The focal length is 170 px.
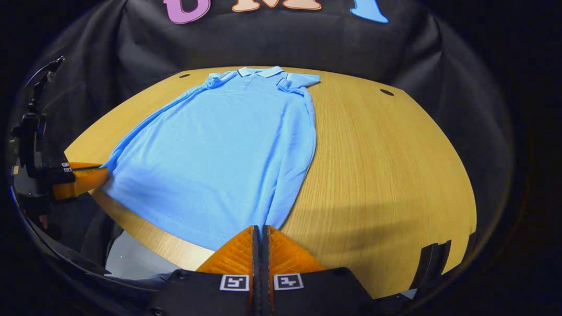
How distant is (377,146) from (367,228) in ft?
0.548

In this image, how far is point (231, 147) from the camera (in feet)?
0.799

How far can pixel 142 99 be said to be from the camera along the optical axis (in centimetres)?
41.3

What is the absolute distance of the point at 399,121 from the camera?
1.096 feet

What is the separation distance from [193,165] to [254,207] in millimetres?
113

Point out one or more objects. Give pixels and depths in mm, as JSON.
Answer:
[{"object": "round table", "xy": [385, 175], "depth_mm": 213}]

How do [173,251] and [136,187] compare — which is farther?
[136,187]

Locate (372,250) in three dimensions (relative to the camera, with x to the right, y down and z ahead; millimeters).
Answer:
(103, 112, 135)

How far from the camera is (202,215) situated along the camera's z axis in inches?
6.40

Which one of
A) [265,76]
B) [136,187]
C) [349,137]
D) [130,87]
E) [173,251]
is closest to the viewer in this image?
[173,251]

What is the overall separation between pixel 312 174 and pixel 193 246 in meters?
0.170

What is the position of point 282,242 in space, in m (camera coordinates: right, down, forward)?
(0.003, 0.073, 0.113)

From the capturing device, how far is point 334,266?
126 millimetres

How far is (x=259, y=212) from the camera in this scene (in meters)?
0.170

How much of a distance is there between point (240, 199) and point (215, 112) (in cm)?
22.9

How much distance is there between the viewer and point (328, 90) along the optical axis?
0.428 metres

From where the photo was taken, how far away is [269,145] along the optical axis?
0.818 feet

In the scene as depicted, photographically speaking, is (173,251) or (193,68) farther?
(193,68)
